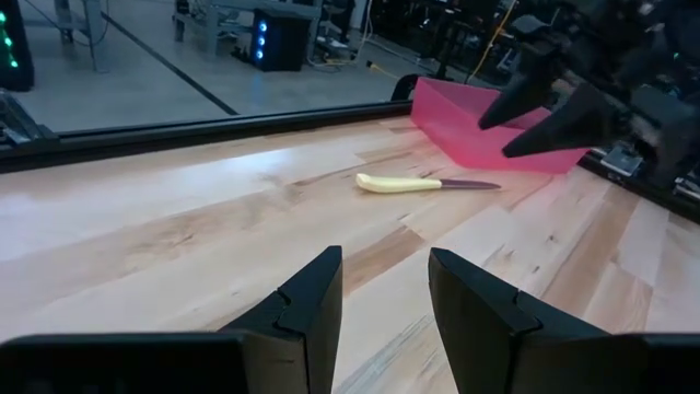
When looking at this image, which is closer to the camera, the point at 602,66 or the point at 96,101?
the point at 602,66

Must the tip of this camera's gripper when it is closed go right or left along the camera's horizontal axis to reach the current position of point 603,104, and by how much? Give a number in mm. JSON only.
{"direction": "right", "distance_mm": 169}

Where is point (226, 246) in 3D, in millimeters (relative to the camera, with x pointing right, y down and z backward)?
(-92, 34, -258)

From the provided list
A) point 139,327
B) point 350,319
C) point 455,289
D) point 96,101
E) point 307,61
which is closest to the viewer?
point 455,289

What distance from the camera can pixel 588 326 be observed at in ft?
0.200

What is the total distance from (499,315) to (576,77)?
0.303 metres

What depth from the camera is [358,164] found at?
1.370 ft

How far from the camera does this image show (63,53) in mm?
2401

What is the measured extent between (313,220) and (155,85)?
2.527m

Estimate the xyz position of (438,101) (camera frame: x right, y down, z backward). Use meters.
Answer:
(0.123, -0.144, -0.515)

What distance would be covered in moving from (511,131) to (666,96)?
0.816 feet

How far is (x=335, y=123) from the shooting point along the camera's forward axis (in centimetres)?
49.3

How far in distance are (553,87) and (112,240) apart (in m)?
0.388

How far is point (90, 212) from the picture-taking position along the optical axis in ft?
0.820

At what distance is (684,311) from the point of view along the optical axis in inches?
13.48

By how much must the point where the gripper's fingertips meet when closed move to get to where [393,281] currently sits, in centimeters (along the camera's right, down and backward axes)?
(2.0, 4.3, -16.4)

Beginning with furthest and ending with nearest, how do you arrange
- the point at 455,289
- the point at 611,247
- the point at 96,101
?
the point at 96,101
the point at 611,247
the point at 455,289

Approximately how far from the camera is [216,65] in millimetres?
2959

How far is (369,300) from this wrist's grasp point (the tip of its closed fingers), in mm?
151

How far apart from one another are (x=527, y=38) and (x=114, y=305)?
375mm

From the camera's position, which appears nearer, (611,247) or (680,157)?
(680,157)

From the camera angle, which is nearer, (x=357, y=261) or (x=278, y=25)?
(x=357, y=261)

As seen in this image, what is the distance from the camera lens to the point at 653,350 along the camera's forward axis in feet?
0.116

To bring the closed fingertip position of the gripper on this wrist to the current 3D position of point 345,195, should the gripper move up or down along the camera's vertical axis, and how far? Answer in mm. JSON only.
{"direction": "up", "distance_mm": 24}

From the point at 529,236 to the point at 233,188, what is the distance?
12.21 inches

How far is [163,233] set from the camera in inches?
9.91

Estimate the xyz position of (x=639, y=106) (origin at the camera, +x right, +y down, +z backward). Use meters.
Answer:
(0.190, -0.062, -0.233)
